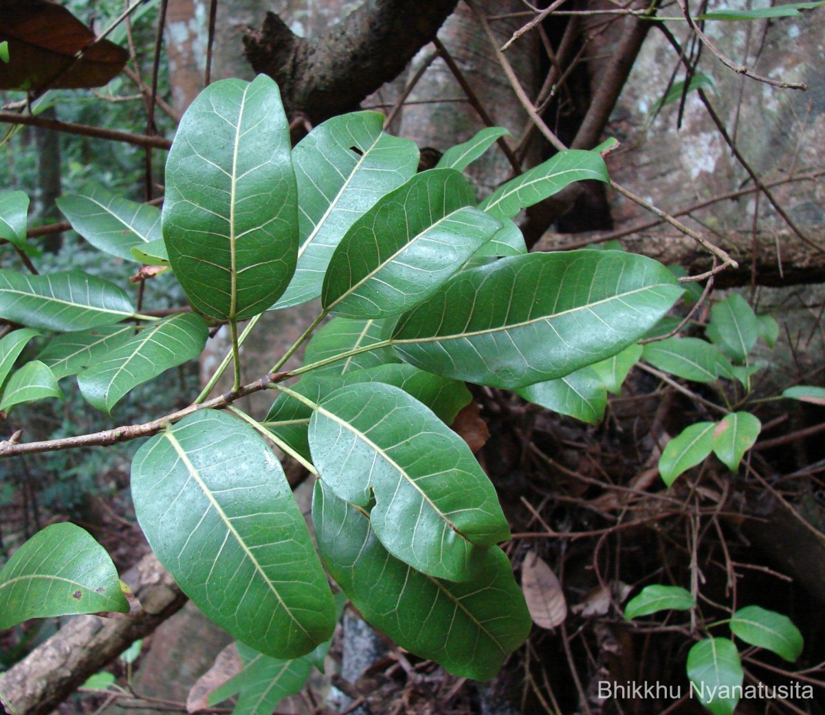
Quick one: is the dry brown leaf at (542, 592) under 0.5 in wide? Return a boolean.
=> False
